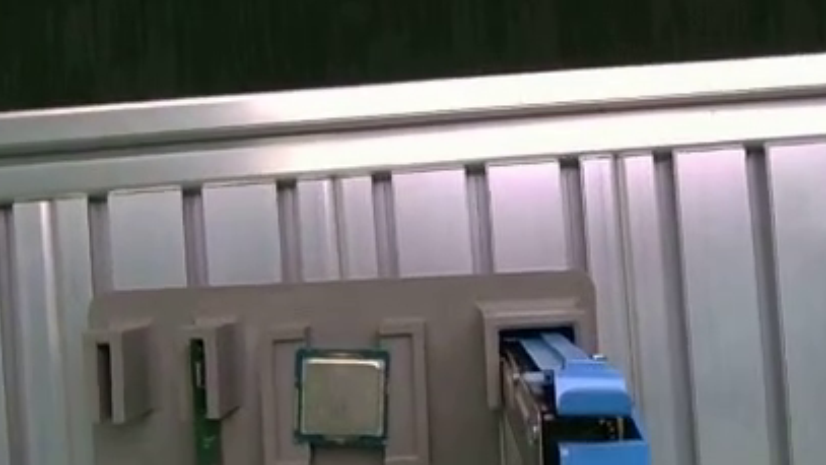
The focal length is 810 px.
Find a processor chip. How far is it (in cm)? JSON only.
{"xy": [337, 384], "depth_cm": 31.2}
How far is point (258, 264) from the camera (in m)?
0.332
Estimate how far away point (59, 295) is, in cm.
32.9
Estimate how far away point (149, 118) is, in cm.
33.3
